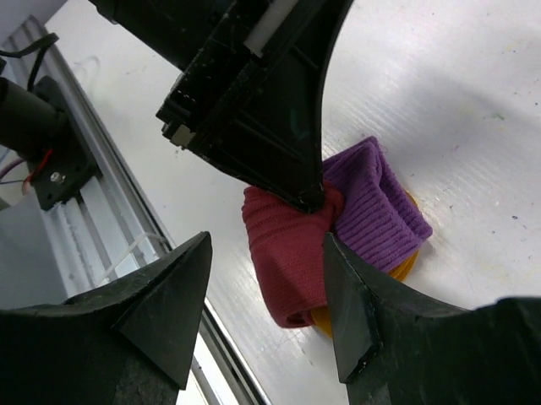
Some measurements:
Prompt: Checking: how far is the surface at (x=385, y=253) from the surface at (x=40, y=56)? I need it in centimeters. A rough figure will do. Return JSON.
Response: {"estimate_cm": 48}

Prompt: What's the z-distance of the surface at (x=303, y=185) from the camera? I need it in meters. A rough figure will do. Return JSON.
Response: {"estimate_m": 0.18}

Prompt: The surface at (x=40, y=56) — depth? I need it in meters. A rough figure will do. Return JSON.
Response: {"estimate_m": 0.42}

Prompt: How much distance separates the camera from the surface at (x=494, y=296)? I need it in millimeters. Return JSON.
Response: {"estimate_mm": 166}

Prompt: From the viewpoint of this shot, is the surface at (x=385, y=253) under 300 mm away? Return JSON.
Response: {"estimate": true}

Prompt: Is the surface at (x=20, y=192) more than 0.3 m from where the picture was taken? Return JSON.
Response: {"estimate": true}

